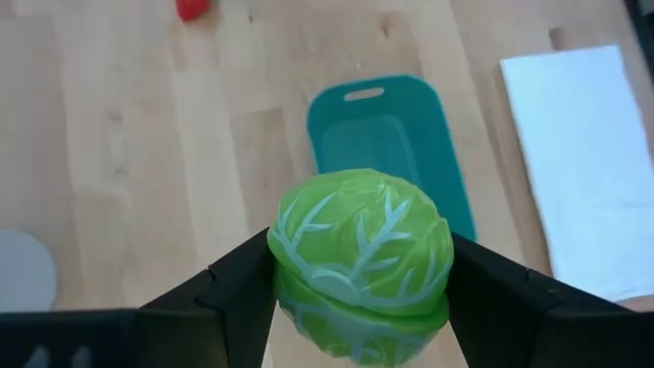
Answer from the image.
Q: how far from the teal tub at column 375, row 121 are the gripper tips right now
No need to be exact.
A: 0.21 m
